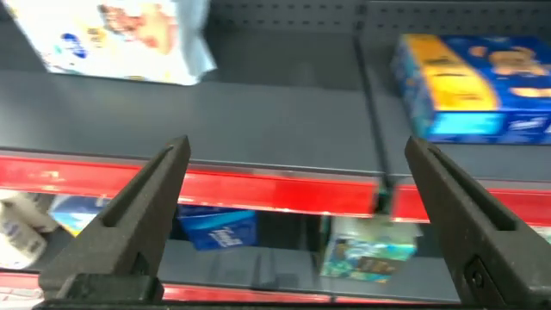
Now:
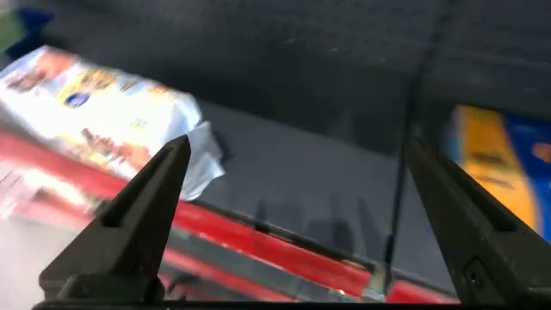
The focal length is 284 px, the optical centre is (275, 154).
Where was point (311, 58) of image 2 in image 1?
[256, 33]
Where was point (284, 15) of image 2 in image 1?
out of view
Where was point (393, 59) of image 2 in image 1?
[331, 23]
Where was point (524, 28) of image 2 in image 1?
out of view
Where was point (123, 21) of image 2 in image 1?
hidden
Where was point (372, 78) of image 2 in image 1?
[317, 40]
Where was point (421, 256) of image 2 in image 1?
hidden
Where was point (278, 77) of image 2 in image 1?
[230, 51]
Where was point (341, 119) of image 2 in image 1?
[301, 72]
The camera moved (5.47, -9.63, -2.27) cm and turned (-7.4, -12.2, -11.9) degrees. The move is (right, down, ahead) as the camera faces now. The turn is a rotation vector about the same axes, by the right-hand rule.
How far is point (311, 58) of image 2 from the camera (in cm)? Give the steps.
Same point in image 1: (256, 33)
Lens distortion: small
With the camera's turn undone = (256, 33) rotated by (7.4, 12.2, 11.9) degrees = (349, -11)
Disparity in y = -11 - 58 = -69 px
Pixels from centre = -11 - 154 = -165 px
Depth = (focal length · move down - pixels from centre · move ahead) / disparity = (284 · (-9.63) - (-165) · (-2.27)) / (-69) = (-2734.92 - 374.55) / (-69) = -3109.47 / (-69) = 45.1 cm
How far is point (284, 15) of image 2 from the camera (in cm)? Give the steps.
Same point in image 1: out of view, so can't triangulate
Depth by eye ≈ 42.8 cm
